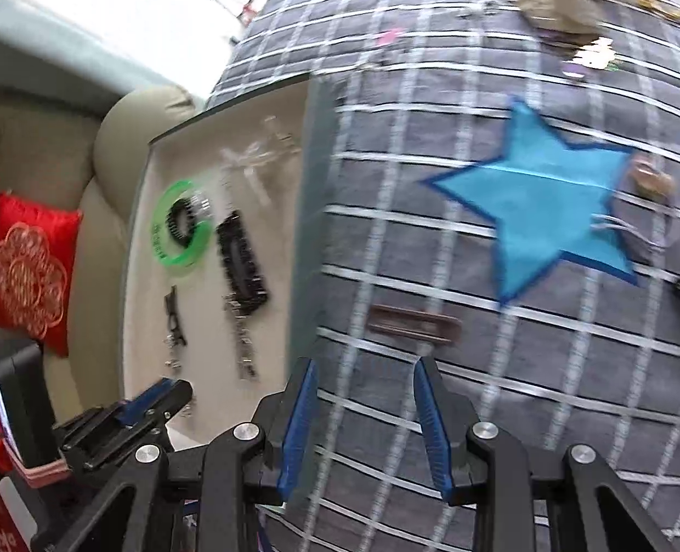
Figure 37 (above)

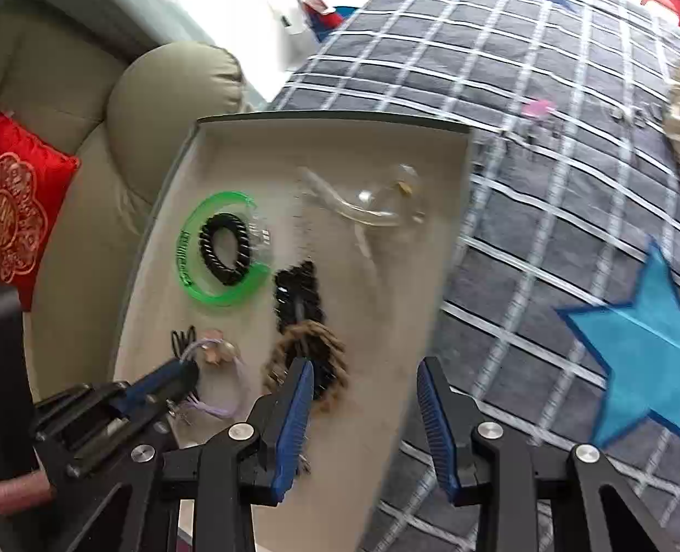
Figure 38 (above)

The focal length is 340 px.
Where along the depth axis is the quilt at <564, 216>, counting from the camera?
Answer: 164mm
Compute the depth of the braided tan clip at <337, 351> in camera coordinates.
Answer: 172mm
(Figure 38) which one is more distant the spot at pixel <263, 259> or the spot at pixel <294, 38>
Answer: The spot at pixel <294, 38>
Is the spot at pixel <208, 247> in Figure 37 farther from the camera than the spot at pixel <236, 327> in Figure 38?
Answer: Yes
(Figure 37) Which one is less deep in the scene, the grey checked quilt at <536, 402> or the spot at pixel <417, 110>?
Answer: The grey checked quilt at <536, 402>
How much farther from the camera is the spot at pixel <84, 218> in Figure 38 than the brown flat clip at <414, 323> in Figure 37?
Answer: 280mm
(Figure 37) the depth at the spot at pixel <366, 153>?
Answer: 217mm
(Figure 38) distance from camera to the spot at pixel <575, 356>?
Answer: 147mm
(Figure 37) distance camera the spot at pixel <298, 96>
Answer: 222mm
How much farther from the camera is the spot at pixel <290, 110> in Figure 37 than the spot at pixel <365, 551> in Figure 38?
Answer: 80mm
